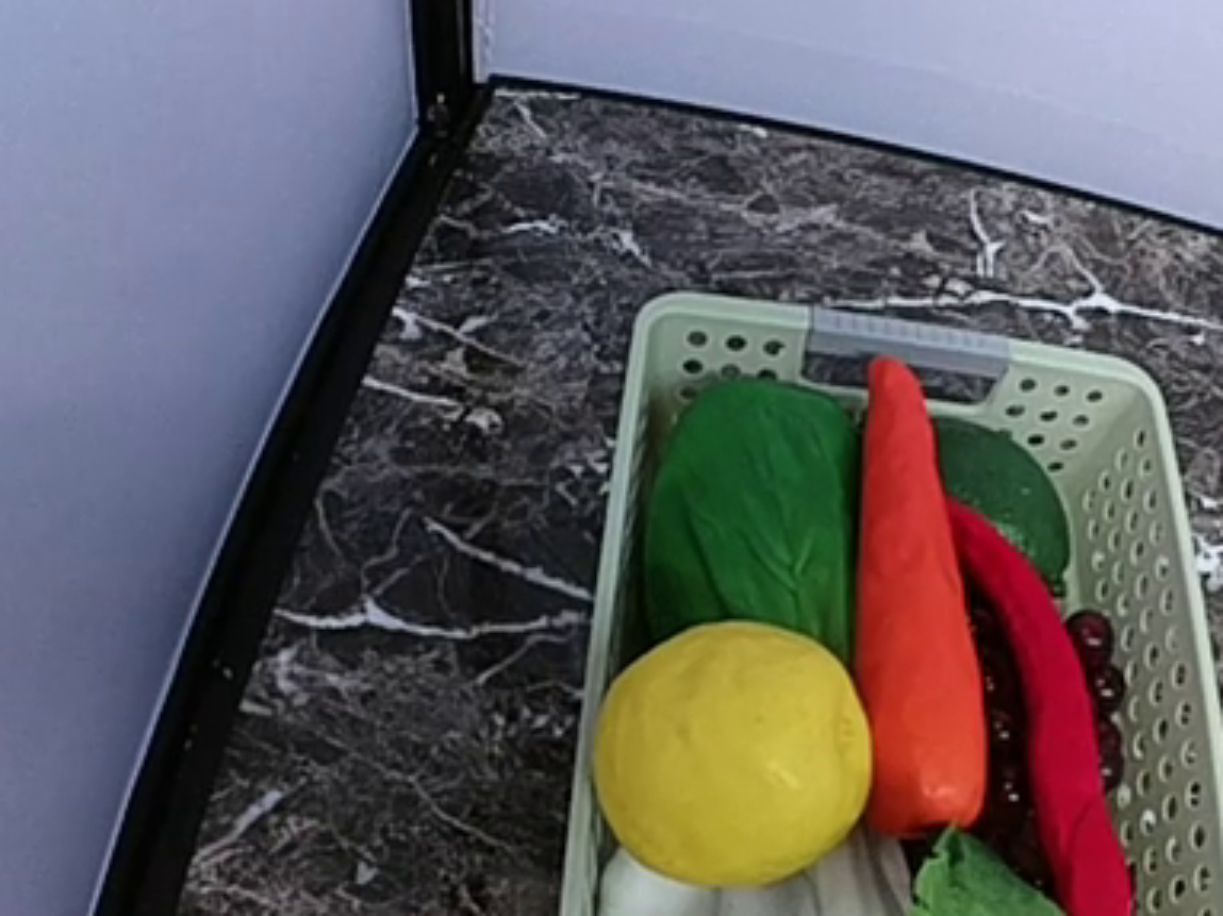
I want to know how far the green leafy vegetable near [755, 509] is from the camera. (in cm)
about 37.7cm
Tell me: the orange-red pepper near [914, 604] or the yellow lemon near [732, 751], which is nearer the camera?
the yellow lemon
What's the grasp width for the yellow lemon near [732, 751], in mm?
about 75mm
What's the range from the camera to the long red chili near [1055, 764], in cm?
about 32.7cm
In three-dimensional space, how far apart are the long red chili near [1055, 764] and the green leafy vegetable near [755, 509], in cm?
about 13.3cm
